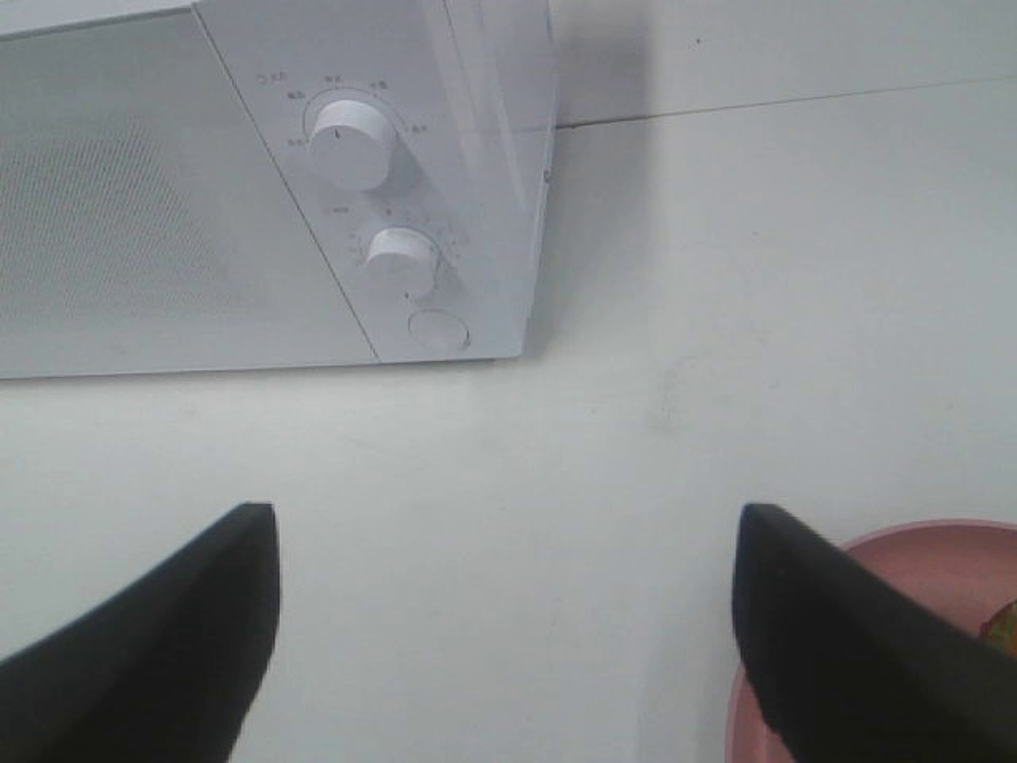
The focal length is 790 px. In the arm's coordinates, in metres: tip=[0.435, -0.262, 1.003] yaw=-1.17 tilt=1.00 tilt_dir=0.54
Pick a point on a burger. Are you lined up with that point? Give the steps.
Burger: at (1001, 623)
Spot straight below the gripper: below the picture
Gap right in the picture ≈ 0.147 m
Gap up in the picture ≈ 0.045 m
Picture right, in the arm's axes = (cos(yaw), sin(yaw)) = (cos(-1.17), sin(-1.17)) = (0.390, -0.921)
Picture up, in the arm's axes = (-sin(yaw), cos(yaw)) = (0.921, 0.390)
Move = gap right × picture right + gap up × picture up = 0.147 × (0.390, -0.921) + 0.045 × (0.921, 0.390) = (0.099, -0.118) m
Target = tip + move = (0.435, -0.262) + (0.099, -0.118) = (0.534, -0.380) m
Distance to move = √(0.099² + (-0.118)²) = 0.154 m
Lined up (within 0.02 m)? 0.154 ≥ 0.02, so no
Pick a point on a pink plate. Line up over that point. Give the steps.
Pink plate: at (939, 557)
Spot straight below the gripper: below the picture
Gap right in the picture ≈ 0.148 m
Gap up in the picture ≈ 0.087 m
Picture right, in the arm's axes = (cos(yaw), sin(yaw)) = (cos(-1.17), sin(-1.17)) = (0.390, -0.921)
Picture up, in the arm's axes = (-sin(yaw), cos(yaw)) = (0.921, 0.390)
Move = gap right × picture right + gap up × picture up = 0.148 × (0.390, -0.921) + 0.087 × (0.921, 0.390) = (0.138, -0.102) m
Target = tip + move = (0.435, -0.262) + (0.138, -0.102) = (0.573, -0.364) m
Distance to move = √(0.138² + (-0.102)²) = 0.172 m
Lined up to begin with (within 0.02 m)? 0.172 ≥ 0.02, so no
